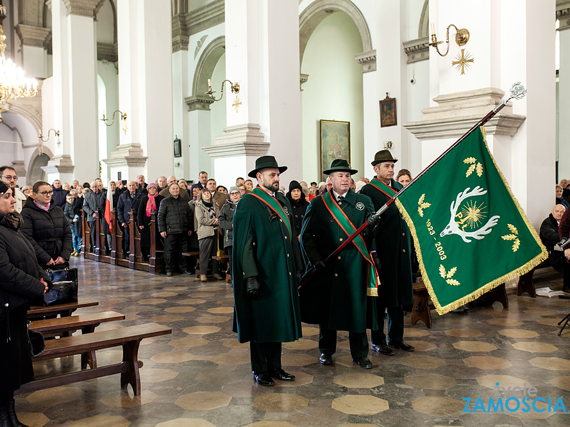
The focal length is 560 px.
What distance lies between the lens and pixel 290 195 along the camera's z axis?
29.2ft

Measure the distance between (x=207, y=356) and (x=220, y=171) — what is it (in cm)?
545

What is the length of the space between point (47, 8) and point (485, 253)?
2174 cm

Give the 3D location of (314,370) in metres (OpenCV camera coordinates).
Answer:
(0.23, 1.25, 4.43)

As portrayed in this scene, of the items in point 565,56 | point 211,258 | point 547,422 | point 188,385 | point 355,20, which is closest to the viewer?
point 547,422

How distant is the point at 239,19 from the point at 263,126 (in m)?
1.89

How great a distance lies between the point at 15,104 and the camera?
62.7ft

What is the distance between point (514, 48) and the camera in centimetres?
729

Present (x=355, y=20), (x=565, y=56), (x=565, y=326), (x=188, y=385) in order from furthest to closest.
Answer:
(x=355, y=20) → (x=565, y=56) → (x=565, y=326) → (x=188, y=385)

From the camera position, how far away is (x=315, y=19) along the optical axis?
16849 millimetres

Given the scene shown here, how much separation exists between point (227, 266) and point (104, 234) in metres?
4.34

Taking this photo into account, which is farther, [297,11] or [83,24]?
[83,24]

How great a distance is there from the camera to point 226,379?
168 inches

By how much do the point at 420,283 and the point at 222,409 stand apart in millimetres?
2953

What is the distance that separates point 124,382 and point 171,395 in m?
0.42

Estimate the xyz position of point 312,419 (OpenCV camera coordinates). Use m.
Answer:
(0.17, 1.28, 3.47)

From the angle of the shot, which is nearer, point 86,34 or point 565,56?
point 565,56

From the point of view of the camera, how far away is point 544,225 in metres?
7.36

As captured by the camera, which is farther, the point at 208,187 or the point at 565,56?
the point at 565,56

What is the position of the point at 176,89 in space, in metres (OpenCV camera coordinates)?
(-4.01, -4.55, 20.51)

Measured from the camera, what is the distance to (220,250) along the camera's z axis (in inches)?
357

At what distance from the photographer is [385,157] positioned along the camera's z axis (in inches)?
199

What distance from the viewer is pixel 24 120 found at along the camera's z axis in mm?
20014
